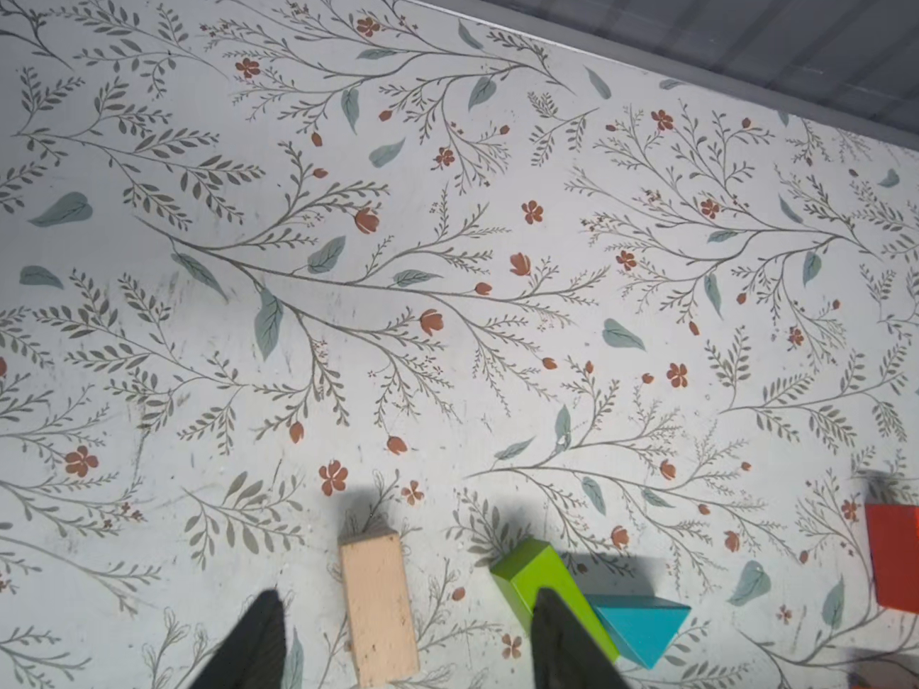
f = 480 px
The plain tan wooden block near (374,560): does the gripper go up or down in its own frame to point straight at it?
down
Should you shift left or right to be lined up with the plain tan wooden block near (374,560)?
left
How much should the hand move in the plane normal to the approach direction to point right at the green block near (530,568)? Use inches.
right by 2.5 in / down by 4.5 in
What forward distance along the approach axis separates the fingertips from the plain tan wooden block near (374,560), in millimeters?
97 mm
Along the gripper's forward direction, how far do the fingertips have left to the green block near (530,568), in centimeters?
10.2 cm
